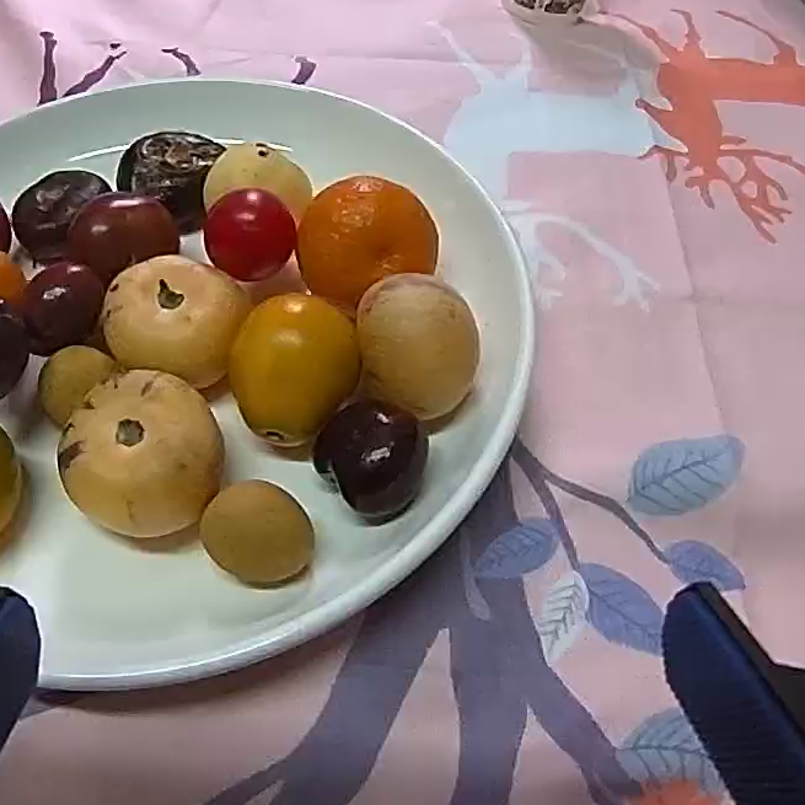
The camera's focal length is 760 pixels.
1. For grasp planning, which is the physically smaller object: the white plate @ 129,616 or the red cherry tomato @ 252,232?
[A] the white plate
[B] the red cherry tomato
[B]
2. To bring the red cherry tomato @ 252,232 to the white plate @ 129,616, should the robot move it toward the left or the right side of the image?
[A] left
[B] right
[A]
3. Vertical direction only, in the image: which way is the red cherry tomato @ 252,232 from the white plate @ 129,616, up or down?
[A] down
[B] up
[B]
